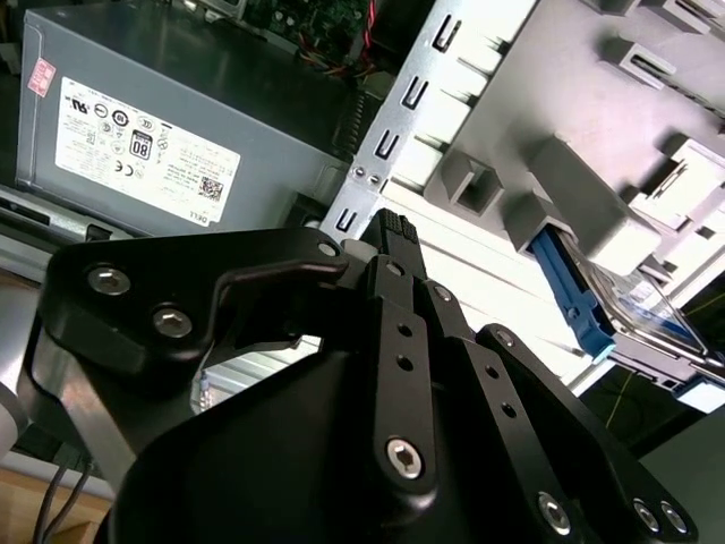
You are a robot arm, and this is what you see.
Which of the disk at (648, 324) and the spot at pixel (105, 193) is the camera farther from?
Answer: disk at (648, 324)
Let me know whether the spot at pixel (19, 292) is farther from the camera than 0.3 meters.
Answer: Yes
